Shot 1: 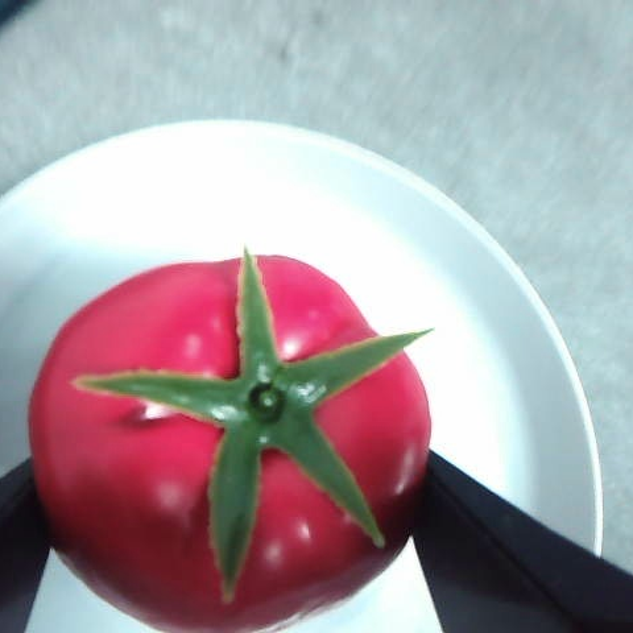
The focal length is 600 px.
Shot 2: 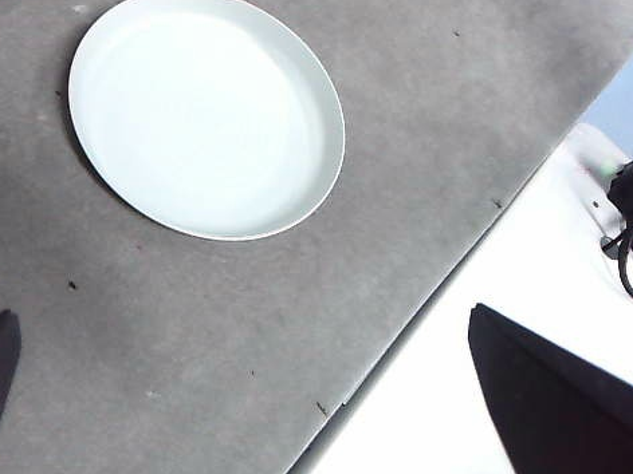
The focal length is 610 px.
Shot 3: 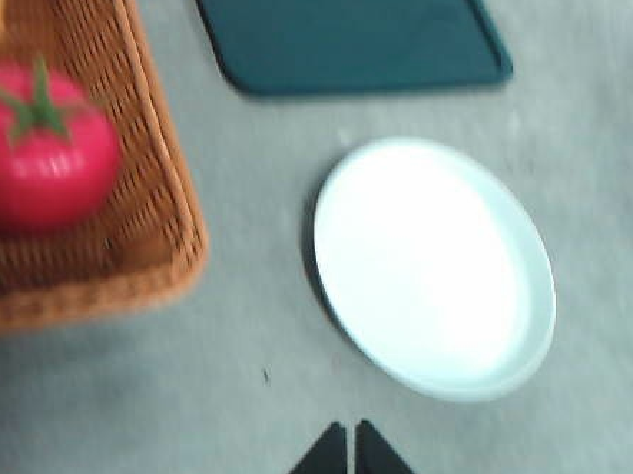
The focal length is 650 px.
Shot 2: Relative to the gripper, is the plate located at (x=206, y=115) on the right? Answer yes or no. No.
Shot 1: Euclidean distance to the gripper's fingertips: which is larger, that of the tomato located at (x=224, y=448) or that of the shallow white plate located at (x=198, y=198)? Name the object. The shallow white plate.
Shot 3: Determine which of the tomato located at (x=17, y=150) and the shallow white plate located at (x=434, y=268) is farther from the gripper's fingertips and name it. The shallow white plate.
